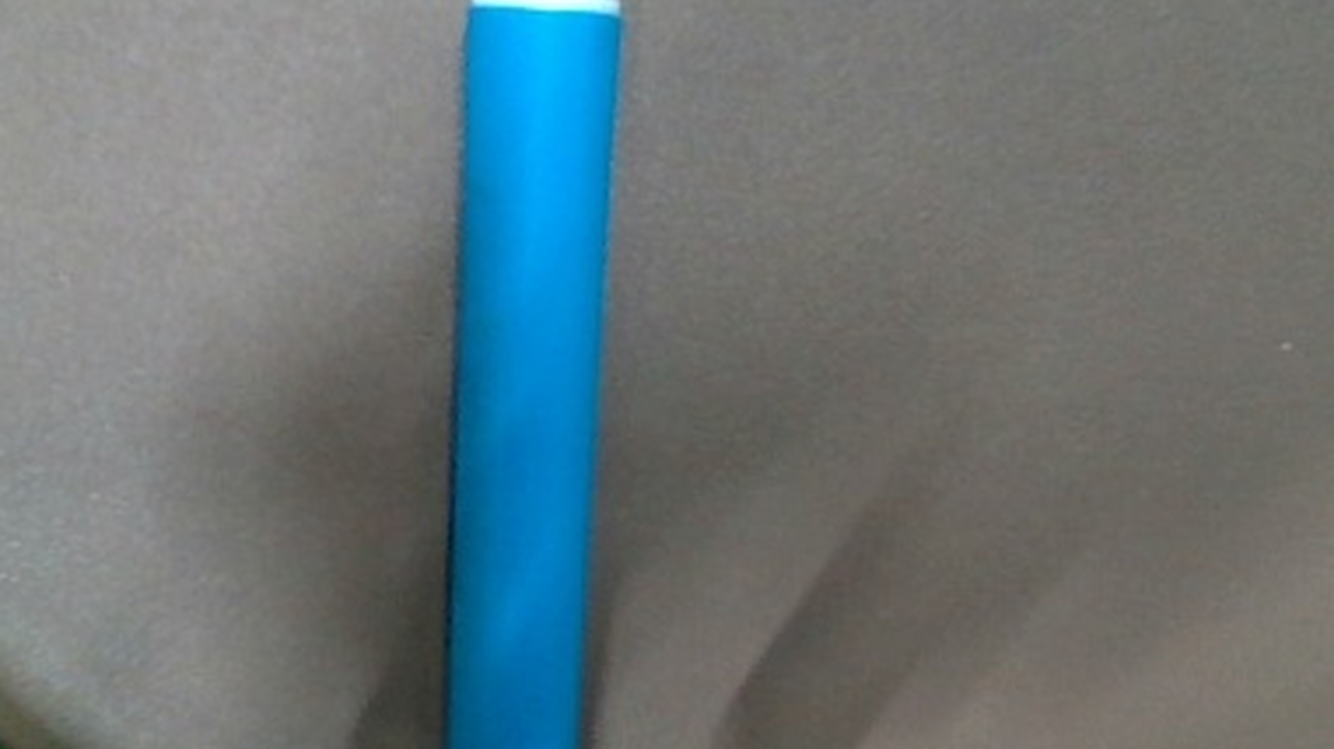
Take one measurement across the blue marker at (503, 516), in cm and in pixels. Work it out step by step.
Real size ≈ 1.6 cm
Edges: (451, 515), (594, 520)
Apparent size = √((594 − 451)² + (520 − 515)²) = 143 px
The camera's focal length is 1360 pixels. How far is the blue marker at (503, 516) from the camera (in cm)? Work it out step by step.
Distance = focal length × real size ÷ apparent size = 1360 × 1.6 ÷ 143 = 15.2 cm
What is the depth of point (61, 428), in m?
0.152
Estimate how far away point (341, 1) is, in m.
0.142
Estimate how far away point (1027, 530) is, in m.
0.167
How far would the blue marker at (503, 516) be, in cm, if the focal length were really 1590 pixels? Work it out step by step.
Distance = focal length × real size ÷ apparent size = 1590 × 1.6 ÷ 143 = 17.8 cm
